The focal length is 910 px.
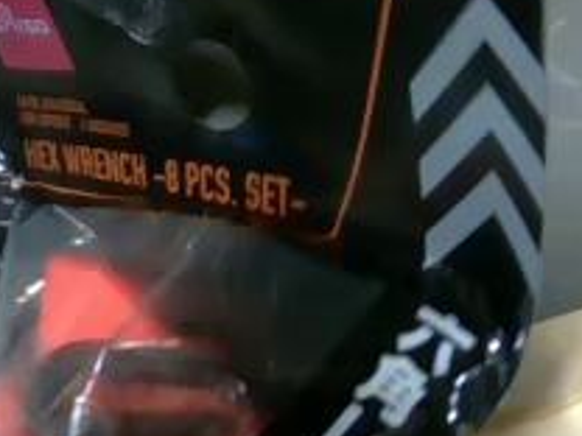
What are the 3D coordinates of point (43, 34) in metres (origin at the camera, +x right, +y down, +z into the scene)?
(-0.024, -0.018, 0.088)

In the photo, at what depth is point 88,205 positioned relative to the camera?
93 millimetres

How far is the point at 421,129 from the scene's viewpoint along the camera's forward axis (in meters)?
0.077

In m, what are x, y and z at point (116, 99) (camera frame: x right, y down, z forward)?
(-0.017, -0.012, 0.088)

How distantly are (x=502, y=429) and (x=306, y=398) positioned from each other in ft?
0.109

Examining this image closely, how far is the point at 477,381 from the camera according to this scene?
0.082 metres

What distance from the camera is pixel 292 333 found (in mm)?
82

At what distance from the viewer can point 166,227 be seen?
0.090 metres

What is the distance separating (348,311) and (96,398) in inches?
0.97

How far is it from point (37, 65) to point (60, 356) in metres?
0.029

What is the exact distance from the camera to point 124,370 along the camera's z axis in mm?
83

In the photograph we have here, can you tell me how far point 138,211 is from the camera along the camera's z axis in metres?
0.091

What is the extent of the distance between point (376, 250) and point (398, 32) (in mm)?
19

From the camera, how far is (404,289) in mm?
81

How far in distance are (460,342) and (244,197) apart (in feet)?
0.077

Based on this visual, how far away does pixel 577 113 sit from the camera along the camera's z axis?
115 millimetres

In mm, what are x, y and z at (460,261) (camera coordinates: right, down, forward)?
(14, 4, 81)
